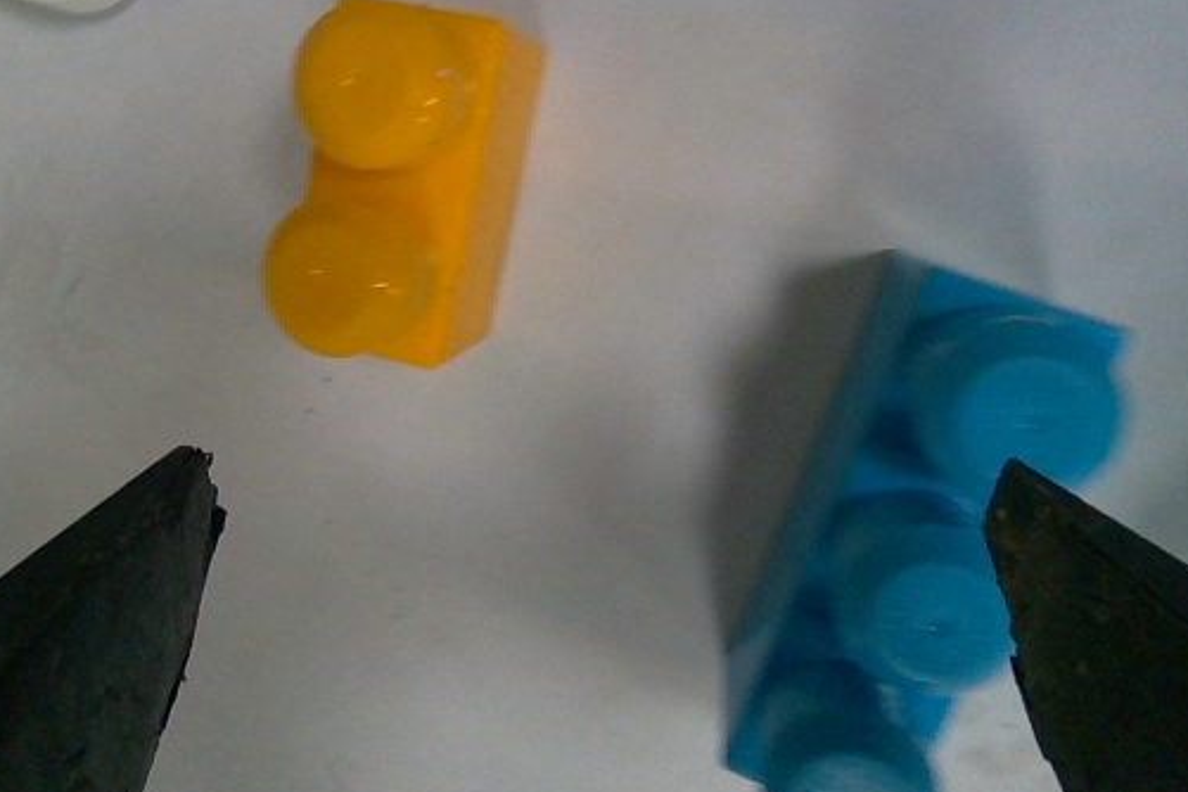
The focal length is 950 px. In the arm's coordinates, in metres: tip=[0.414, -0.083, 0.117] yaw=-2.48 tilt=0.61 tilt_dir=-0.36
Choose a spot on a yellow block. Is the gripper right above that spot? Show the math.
Yellow block: pixel (416, 96)
Spot straight below the gripper: (716, 392)
Error right in the image ≈ -0.046 m
Error up in the image ≈ 0.055 m
Image right, in the arm's axes = (cos(yaw), sin(yaw)) = (cos(-2.48), sin(-2.48)) = (-0.789, -0.614)
Image up, in the arm's axes = (-sin(yaw), cos(yaw)) = (0.614, -0.789)
Move = error right × image right + error up × image up = -0.046 × (-0.789, -0.614) + 0.055 × (0.614, -0.789) = (0.070, -0.015) m
Target = tip + move = (0.414, -0.083) + (0.070, -0.015) = (0.484, -0.098) m
Distance to move = √(0.070² + (-0.015)²) = 0.072 m
Lined up (within 0.02 m)? 0.072 ≥ 0.02, so no
